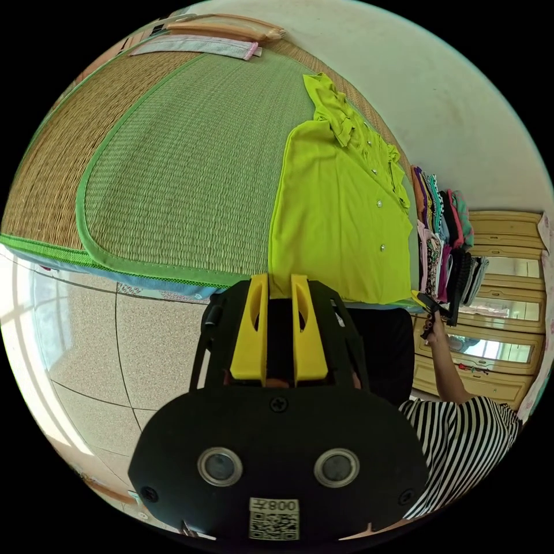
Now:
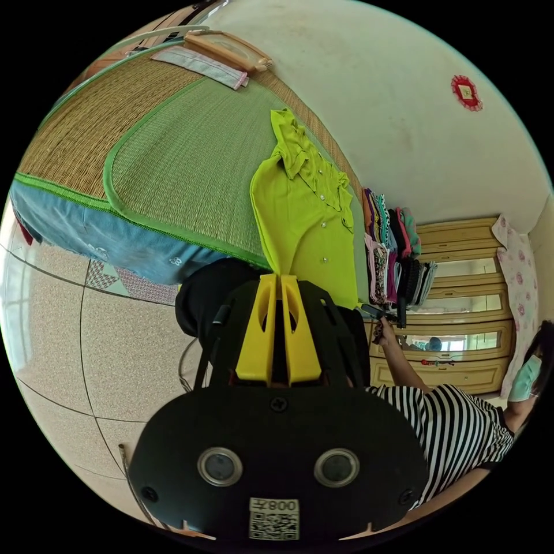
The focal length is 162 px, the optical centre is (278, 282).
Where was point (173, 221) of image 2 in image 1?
[176, 261]
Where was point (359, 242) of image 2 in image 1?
[413, 230]
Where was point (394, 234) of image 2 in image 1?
[446, 220]
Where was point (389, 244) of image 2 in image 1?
[442, 233]
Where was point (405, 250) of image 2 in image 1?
[457, 240]
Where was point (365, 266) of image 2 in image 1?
[417, 259]
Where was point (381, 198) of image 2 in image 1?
[433, 179]
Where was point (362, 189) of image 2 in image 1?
[411, 168]
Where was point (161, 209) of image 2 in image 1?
[156, 245]
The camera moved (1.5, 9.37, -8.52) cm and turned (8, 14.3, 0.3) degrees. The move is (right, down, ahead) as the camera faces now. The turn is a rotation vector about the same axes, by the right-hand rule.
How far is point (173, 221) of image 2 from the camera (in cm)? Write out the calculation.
In image 1: (176, 261)
Lens distortion: too large to triangulate
Estimated depth ≈ 21.6 cm
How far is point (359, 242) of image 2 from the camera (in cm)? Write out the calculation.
In image 1: (413, 230)
Lens distortion: too large to triangulate
Estimated depth ≈ 96.9 cm
